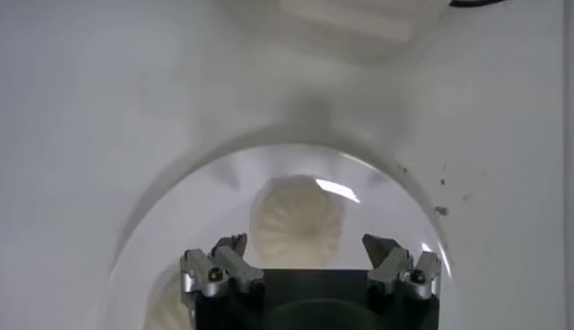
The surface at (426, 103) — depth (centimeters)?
approx. 32.1 centimeters
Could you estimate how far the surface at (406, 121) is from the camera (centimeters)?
approx. 31.7 centimeters
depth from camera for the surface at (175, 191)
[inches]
approx. 10.1 inches
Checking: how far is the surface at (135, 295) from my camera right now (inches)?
approx. 10.0 inches
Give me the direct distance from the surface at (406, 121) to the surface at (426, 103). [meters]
approx. 0.031 meters
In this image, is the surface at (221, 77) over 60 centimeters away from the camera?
no
